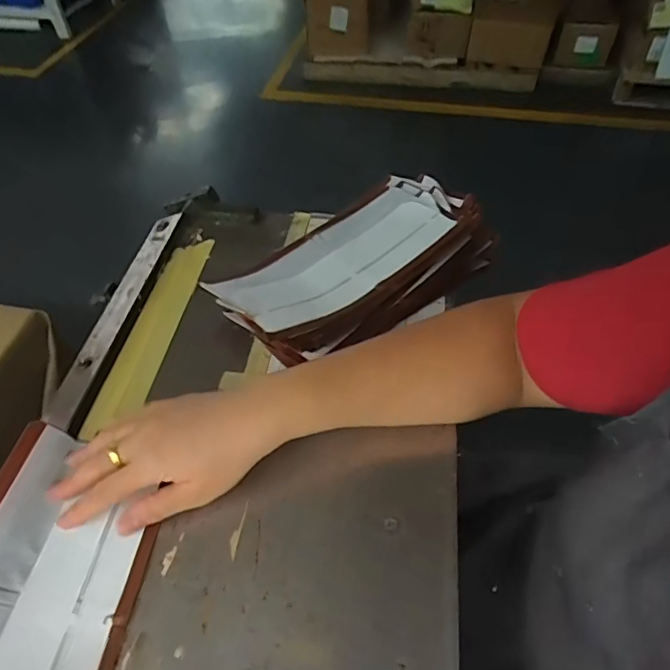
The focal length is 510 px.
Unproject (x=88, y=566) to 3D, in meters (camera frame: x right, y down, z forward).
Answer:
(-0.154, 0.145, 0.319)

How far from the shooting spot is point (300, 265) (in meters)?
0.462

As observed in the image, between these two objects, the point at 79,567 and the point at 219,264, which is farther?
the point at 219,264

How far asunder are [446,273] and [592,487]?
9.24 inches

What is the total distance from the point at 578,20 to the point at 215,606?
175.1 centimetres

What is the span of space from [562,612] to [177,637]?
21.6 cm

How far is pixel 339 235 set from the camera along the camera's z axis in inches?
19.01

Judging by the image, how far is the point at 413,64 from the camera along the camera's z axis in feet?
7.328

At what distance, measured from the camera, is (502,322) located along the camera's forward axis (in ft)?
1.205

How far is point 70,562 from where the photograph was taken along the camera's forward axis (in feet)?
1.053

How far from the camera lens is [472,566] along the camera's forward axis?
1.527 feet

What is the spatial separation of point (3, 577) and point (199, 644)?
13.0 cm

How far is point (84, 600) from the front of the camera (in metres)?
0.310

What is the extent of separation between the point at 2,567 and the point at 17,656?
0.052 m

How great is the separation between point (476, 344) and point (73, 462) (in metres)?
0.296

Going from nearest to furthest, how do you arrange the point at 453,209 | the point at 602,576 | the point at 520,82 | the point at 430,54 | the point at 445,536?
1. the point at 602,576
2. the point at 445,536
3. the point at 453,209
4. the point at 520,82
5. the point at 430,54

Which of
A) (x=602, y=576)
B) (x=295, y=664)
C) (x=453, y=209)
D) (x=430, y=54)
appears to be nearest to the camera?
(x=602, y=576)

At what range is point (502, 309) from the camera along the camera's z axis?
14.68 inches

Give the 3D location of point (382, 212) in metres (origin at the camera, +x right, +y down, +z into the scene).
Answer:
(0.047, -0.120, 0.498)

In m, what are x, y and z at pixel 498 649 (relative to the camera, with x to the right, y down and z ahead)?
(0.127, 0.244, 0.397)

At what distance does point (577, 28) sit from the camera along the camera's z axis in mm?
1482

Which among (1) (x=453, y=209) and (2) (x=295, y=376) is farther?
(1) (x=453, y=209)
